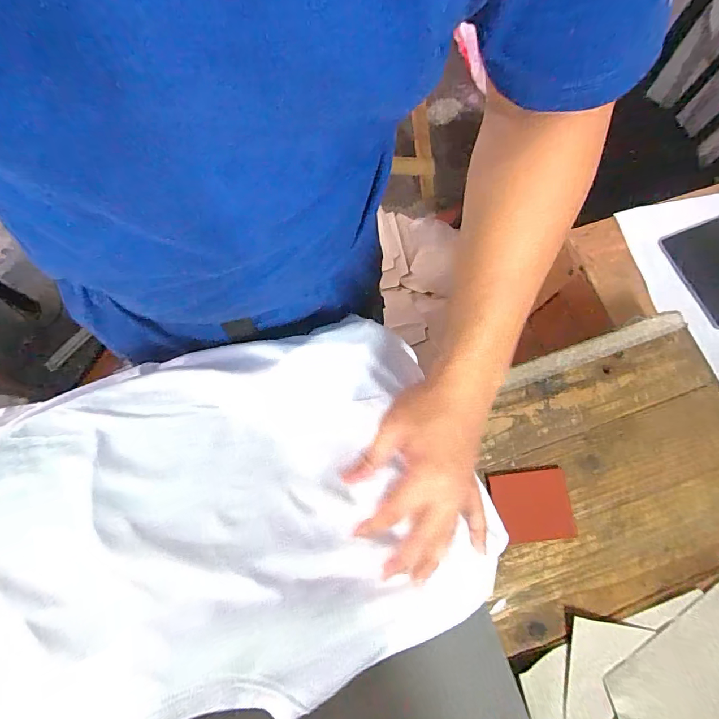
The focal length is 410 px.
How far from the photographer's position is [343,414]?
367 mm

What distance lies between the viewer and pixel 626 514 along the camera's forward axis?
18.84 inches

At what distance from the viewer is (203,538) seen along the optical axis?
13.51 inches

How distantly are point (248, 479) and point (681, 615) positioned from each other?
1.593 ft

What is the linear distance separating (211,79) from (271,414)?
0.829 feet

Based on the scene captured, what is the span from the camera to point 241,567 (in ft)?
1.095

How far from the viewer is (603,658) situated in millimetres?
433

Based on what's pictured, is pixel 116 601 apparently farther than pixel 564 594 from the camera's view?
No

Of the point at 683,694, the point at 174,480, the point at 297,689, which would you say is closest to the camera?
the point at 297,689

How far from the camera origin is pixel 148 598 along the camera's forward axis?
32.3cm

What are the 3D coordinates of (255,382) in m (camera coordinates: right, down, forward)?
(-0.095, 0.021, 0.378)

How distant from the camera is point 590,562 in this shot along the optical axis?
461mm

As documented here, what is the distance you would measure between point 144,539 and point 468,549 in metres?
0.266

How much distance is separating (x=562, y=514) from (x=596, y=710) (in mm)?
188

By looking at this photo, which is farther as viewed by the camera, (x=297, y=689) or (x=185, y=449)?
(x=185, y=449)

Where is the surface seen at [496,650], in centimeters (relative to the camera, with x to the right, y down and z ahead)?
(11.2, 23.8, 33.8)

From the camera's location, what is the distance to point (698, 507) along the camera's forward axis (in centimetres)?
48.0

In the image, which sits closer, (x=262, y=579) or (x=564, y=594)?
(x=262, y=579)

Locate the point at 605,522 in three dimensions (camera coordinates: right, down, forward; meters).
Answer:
(0.285, 0.189, 0.478)

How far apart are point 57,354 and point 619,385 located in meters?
1.356

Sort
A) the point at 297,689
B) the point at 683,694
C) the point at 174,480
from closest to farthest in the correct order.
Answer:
the point at 297,689, the point at 174,480, the point at 683,694

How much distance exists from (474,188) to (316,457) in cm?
25.7

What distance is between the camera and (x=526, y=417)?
20.04 inches
